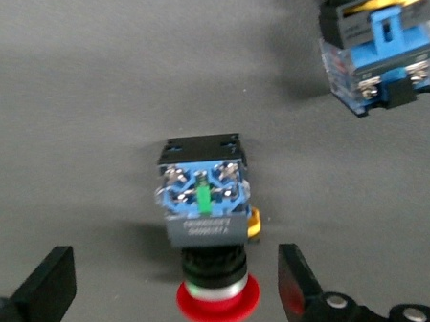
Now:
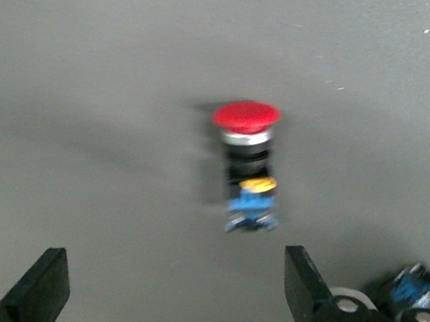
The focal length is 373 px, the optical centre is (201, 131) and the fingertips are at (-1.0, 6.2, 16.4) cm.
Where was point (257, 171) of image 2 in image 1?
out of view
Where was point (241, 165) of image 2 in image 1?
out of view
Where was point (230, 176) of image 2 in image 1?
[334, 7]
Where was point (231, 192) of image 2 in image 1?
[346, 33]
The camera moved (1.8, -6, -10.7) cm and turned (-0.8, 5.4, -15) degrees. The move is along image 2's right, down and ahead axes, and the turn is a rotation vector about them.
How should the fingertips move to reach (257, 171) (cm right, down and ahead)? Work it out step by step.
Same point in image 1: out of view, so can't triangulate
Estimated depth ≈ 22.5 cm
Right of the camera = (x - centre x) * depth / focal length = (257 - 201) * 22.5 / 373 = 3.4 cm
Down from the camera = (y - centre y) * depth / focal length = (171 - 131) * 22.5 / 373 = 2.4 cm
Offset = (right, down, depth) - fingertips = (3.4, 2.4, 22.5) - (-1.0, 6.2, 16.4) = (4.4, -3.8, 6.1) cm
Between the fingers? no
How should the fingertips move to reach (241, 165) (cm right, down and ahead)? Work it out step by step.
Same point in image 1: out of view, so can't triangulate
Estimated depth ≈ 22.4 cm
Right of the camera = (x - centre x) * depth / focal length = (241 - 201) * 22.4 / 373 = 2.4 cm
Down from the camera = (y - centre y) * depth / focal length = (165 - 131) * 22.4 / 373 = 2.0 cm
Offset = (right, down, depth) - fingertips = (2.4, 2.0, 22.4) - (-1.0, 6.2, 16.4) = (3.4, -4.2, 6.0) cm
Between the fingers? no
